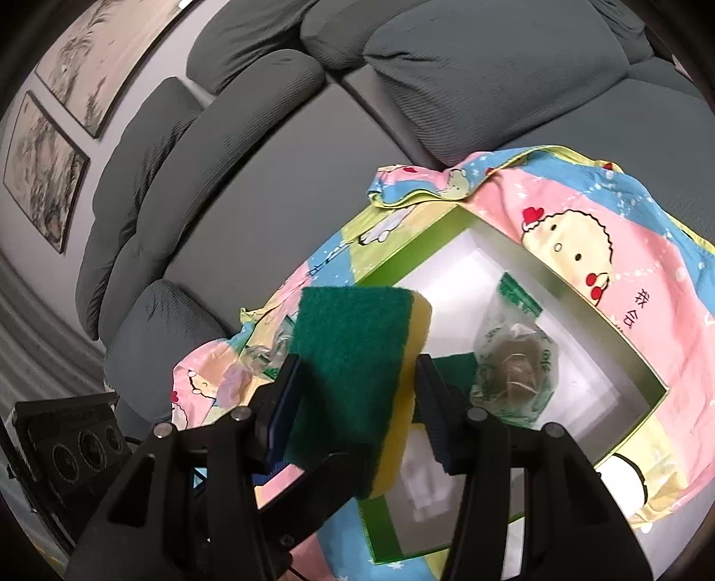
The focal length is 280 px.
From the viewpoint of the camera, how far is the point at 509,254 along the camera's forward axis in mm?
233

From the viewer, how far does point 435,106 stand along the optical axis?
0.400 meters

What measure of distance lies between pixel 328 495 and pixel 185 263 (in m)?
0.851

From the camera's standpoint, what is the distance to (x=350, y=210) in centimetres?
65.8

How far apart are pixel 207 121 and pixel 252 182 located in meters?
0.217

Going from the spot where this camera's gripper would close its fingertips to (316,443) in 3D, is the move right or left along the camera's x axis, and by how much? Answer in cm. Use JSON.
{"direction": "left", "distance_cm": 2.1}

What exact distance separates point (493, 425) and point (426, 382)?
3.3cm

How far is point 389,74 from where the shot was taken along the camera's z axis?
399mm

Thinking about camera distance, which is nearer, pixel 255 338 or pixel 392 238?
pixel 392 238

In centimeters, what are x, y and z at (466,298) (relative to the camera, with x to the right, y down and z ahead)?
(12.0, 0.7, 29.4)

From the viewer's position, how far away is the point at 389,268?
0.315m

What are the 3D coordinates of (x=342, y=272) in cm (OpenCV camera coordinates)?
(-3.4, -3.8, 54.1)

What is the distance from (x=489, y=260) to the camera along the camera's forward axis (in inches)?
11.78

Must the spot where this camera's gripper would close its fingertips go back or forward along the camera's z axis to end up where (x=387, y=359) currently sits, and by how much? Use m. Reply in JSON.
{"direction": "back", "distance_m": 0.024}

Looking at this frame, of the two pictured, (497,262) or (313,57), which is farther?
(313,57)

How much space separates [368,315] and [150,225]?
2.723ft

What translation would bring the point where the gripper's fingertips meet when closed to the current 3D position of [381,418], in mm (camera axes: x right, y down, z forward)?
(8, 13, -29)

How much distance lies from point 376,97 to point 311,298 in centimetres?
62.0

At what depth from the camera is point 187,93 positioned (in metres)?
0.553

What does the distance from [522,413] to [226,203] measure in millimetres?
753

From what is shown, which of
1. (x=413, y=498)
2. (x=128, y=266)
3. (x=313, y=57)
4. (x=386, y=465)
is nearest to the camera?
(x=386, y=465)

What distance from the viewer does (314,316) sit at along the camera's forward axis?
0.127 metres

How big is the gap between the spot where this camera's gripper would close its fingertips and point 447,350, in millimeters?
171

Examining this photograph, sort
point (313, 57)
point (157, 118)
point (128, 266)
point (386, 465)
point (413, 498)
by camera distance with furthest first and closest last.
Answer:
point (128, 266), point (157, 118), point (313, 57), point (413, 498), point (386, 465)

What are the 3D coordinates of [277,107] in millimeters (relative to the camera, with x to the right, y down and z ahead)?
(-191, -428, 514)

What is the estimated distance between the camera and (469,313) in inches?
10.99

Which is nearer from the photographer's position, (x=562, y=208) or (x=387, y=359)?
(x=387, y=359)
